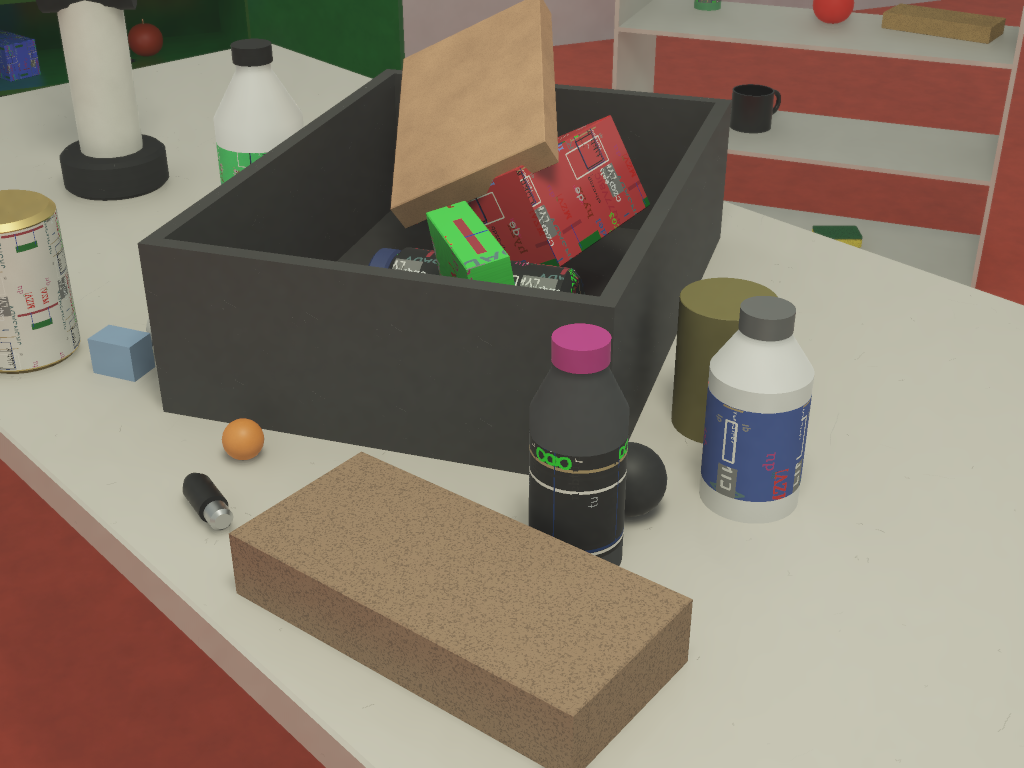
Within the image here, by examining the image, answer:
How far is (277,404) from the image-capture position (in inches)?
32.36

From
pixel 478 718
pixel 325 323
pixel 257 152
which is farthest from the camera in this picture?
pixel 257 152

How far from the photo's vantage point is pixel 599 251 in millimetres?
1075

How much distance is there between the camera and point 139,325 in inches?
37.96

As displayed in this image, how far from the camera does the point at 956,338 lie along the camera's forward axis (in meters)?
0.944

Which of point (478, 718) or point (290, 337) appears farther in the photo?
point (290, 337)

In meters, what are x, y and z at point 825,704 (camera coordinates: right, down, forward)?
(0.149, 0.152, 0.616)

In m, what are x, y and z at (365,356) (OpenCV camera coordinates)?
(-0.088, -0.017, 0.783)

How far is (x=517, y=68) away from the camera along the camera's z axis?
0.952 meters

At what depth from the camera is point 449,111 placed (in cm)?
96.2

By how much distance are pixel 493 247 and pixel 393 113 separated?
38.3cm

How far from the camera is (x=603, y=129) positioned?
96.5 cm

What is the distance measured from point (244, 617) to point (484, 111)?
431 mm

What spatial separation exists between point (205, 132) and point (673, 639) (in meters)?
0.918

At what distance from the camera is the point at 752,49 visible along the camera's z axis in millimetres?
3966

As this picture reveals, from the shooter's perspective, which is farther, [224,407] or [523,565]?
[224,407]

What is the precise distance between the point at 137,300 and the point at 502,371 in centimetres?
37.7
